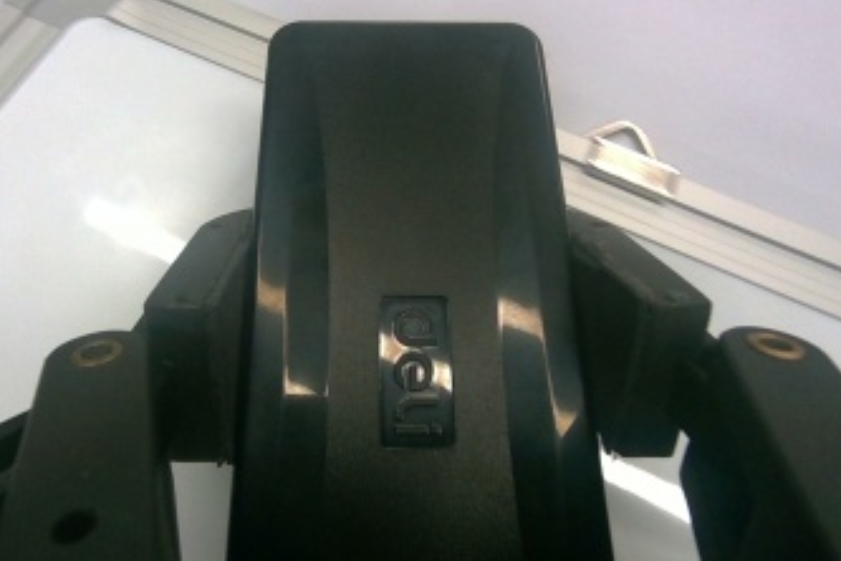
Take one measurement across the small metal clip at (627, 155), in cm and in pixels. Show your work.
Physical size ~ 2.0 cm
Opposite edges: (592, 141), (678, 177)
Size in pixels = sqrt((678 - 592)**2 + (177 - 141)**2) = 93 px
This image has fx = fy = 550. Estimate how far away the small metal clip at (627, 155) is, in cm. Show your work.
Distance = focal length * physical size / size in pixels = 550 * 2.0 / 93 = 11.8 cm
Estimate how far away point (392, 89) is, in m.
0.086
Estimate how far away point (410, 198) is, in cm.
8.0
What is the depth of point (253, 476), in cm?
6.8
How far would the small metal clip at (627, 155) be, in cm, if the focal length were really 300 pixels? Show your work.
Distance = focal length * physical size / size in pixels = 300 * 2.0 / 93 = 6.5 cm
